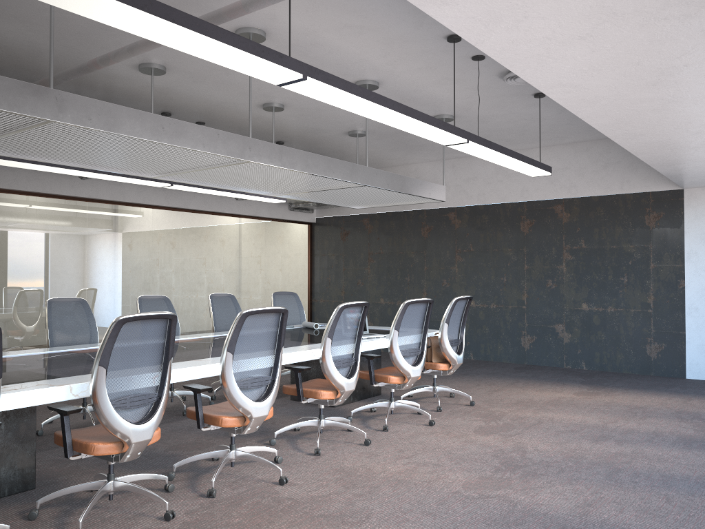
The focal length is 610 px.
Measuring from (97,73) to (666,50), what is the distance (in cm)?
505

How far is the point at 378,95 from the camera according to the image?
3.95 meters

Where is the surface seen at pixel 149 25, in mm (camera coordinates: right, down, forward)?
(-885, -1042, 2666)

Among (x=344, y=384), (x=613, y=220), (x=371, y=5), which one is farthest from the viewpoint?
(x=613, y=220)

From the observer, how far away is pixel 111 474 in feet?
11.6

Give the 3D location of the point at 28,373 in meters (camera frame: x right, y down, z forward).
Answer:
(-2.04, 0.69, 3.84)

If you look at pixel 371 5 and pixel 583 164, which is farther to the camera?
pixel 583 164

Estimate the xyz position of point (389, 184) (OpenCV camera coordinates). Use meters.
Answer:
(0.40, -0.86, 6.58)

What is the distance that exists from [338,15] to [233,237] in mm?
6376

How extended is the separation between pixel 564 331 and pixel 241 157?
6.18 metres

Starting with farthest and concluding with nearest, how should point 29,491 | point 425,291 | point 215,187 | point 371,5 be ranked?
1. point 425,291
2. point 215,187
3. point 371,5
4. point 29,491

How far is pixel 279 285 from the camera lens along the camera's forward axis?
11450 mm

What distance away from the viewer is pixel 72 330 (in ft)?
18.7

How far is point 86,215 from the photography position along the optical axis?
332 inches

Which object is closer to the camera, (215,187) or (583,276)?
(215,187)

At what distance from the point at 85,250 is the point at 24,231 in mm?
841

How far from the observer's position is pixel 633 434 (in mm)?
5266

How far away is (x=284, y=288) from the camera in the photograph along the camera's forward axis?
455 inches

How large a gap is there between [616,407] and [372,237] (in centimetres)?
583

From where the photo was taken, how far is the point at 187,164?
17.0 feet

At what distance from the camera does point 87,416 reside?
595cm

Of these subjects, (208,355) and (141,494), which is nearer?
(141,494)

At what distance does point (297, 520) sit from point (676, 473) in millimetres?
2669
